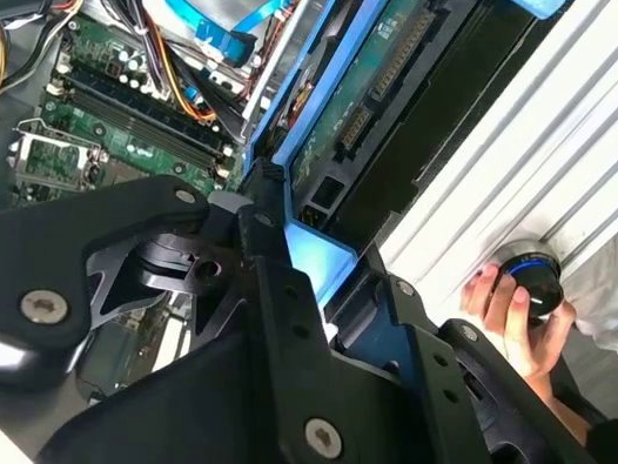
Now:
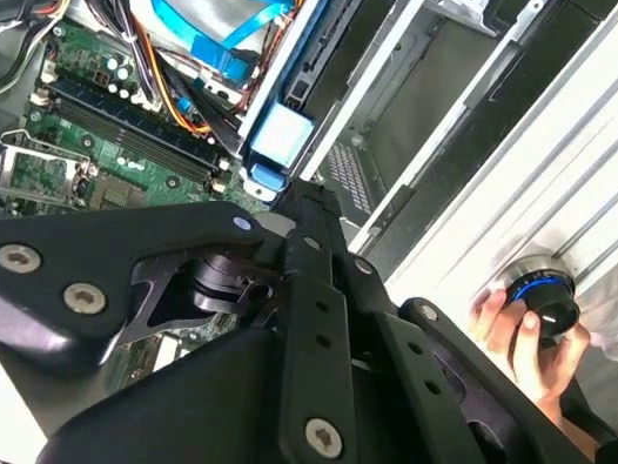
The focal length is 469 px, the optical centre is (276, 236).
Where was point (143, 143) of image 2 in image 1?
[152, 131]
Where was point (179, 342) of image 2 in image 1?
[184, 323]
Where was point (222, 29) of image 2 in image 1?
[227, 23]
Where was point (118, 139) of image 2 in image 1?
[128, 127]
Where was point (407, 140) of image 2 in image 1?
hidden
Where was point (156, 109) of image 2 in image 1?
[165, 98]
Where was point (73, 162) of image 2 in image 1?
[85, 149]
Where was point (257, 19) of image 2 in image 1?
[260, 13]
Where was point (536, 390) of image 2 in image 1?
[525, 364]
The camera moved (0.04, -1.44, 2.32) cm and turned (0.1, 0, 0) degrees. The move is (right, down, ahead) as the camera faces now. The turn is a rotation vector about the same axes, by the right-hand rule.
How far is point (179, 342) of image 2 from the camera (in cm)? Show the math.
Match in image 1: (184, 323)
Lens distortion: small
With the camera's turn undone = (184, 323) rotated by (-0.1, 0, 0) degrees = (184, 324)
Shift in y = 324 - 342 = -18 px
Pixels from centre = 324 - 236 = 88 px
Depth = (focal length · move down - pixels from centre · move ahead) / shift = (469 · (-1.44) - 88 · 2.32) / (-18) = (-675.36 - 204.16) / (-18) = -879.52 / (-18) = 48.9 cm
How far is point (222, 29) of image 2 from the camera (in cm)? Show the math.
Match in image 1: (227, 23)
Lens distortion: small
With the camera's turn undone = (227, 23) rotated by (-0.1, 0, 0) degrees = (227, 24)
Shift in x = 227 - 222 = 5 px, too small to triangulate
Depth ≈ 34.9 cm
